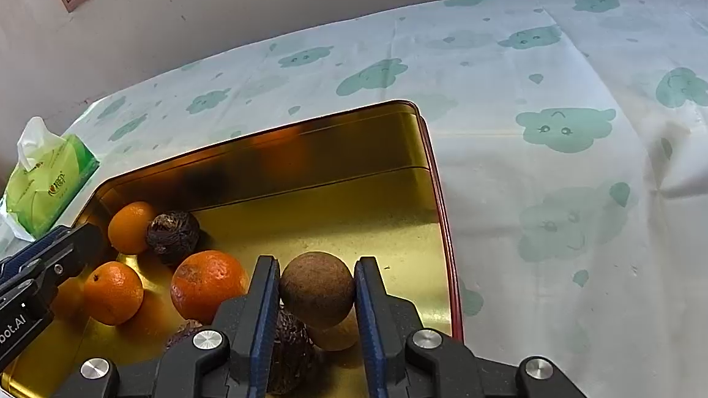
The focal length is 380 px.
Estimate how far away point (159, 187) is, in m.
0.251
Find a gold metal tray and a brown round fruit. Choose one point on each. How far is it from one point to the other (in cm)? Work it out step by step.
Gold metal tray: at (347, 185), depth ~ 22.9 cm
Brown round fruit: at (317, 287), depth ~ 10.9 cm
Difference across the image ~ 3.2 cm
Depth difference = 22.9 - 10.9 = 12.0 cm
Distance = sqrt(difference across the image**2 + depth difference**2) = sqrt(3.2**2 + 12.0**2) = 12.4 cm
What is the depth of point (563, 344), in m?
0.114
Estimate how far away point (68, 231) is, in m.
0.179
